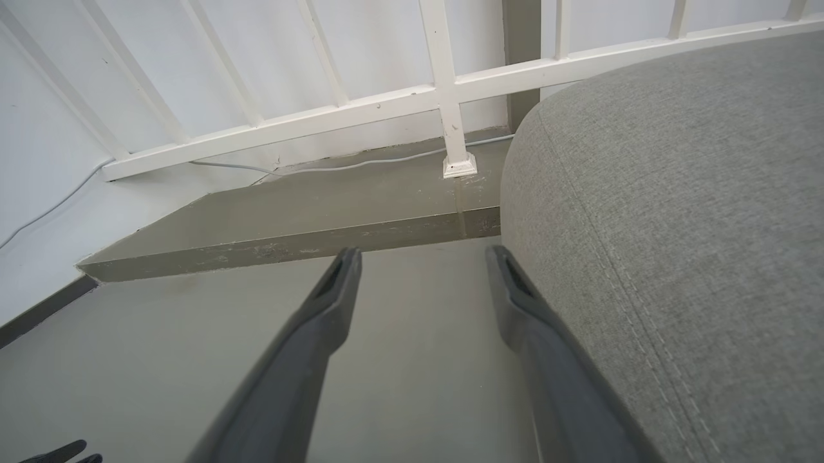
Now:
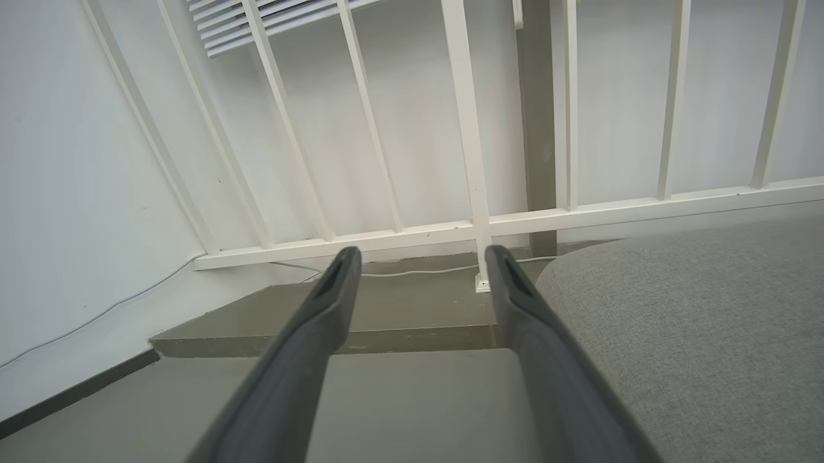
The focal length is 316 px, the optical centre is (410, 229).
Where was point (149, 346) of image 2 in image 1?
[80, 272]
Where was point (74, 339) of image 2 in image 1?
out of view
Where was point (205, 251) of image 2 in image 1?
[110, 155]
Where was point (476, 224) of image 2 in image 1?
[439, 86]
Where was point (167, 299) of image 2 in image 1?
[82, 219]
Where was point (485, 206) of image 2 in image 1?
[449, 61]
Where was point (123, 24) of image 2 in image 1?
out of view
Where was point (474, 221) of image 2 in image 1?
[437, 84]
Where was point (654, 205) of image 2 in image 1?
[665, 45]
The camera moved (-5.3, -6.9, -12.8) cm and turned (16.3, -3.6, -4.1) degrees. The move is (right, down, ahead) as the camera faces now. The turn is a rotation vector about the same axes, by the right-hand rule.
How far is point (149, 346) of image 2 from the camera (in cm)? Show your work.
Match in image 1: (80, 272)
Lens distortion: too large to triangulate
Depth: about 91.9 cm
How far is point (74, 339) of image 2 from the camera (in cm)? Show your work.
Match in image 1: out of view, so can't triangulate
Depth: about 80.7 cm
